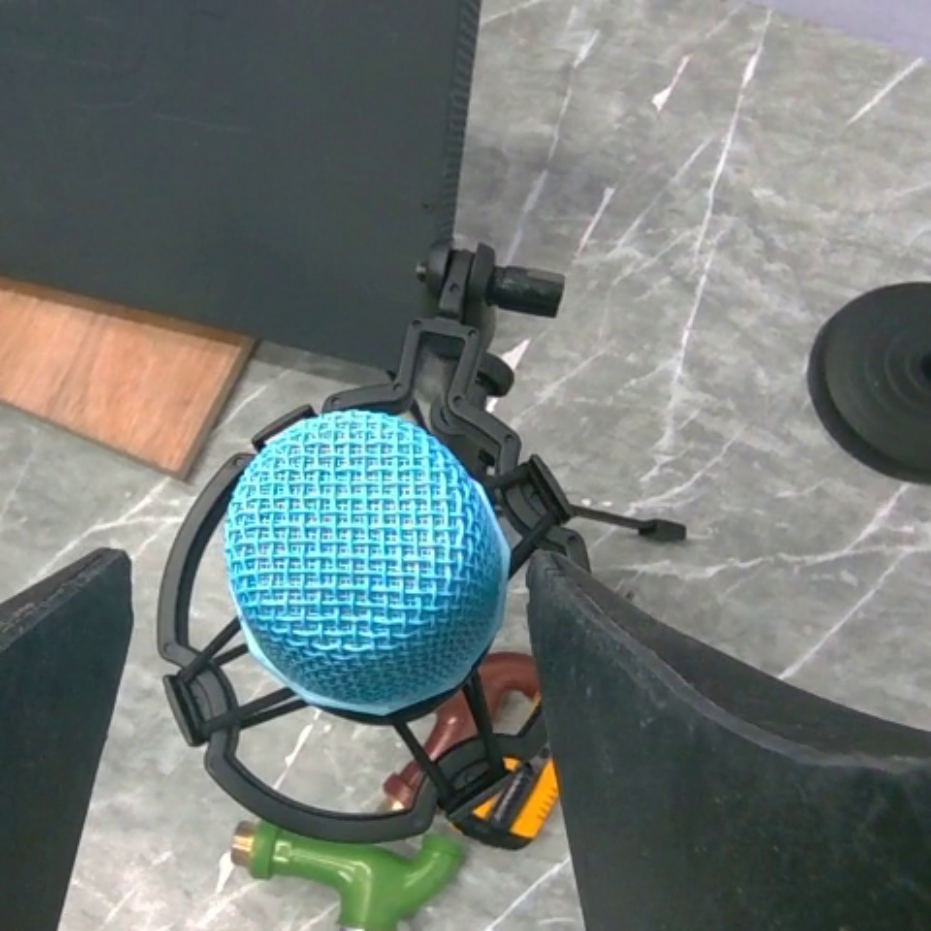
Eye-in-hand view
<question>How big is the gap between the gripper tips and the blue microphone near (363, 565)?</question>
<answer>~0.029 m</answer>
